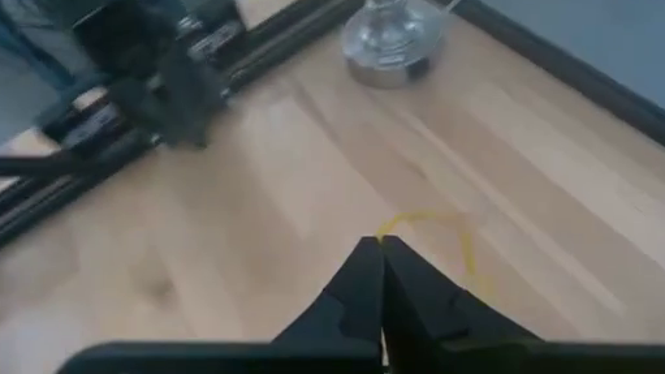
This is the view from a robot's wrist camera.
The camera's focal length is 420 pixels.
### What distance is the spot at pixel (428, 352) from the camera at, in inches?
2.4 inches

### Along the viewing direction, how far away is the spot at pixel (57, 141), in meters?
0.530 meters

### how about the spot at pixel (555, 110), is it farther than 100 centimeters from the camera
No

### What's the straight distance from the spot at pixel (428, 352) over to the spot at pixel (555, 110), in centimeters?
47.3 centimeters

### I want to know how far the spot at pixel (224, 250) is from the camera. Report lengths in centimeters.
46.0 centimeters

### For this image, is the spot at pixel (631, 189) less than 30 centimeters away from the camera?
No

